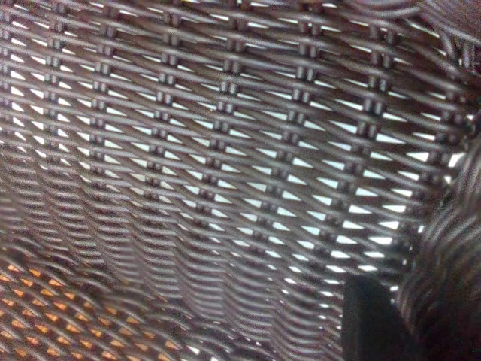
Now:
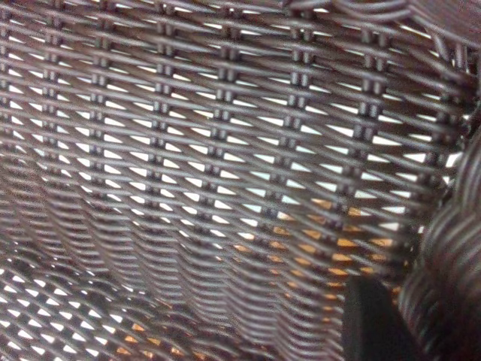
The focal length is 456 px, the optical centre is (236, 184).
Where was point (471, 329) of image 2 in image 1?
on the gripper
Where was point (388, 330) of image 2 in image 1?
on the gripper
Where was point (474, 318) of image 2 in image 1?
on the gripper
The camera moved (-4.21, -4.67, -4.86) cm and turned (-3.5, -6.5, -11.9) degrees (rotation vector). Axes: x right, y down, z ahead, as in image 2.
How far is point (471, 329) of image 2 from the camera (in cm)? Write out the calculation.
In image 1: it moves with the camera, so can't triangulate
Estimated depth ≈ 11.7 cm
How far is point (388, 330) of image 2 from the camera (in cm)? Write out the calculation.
In image 1: it moves with the camera, so can't triangulate
Estimated depth ≈ 9.5 cm
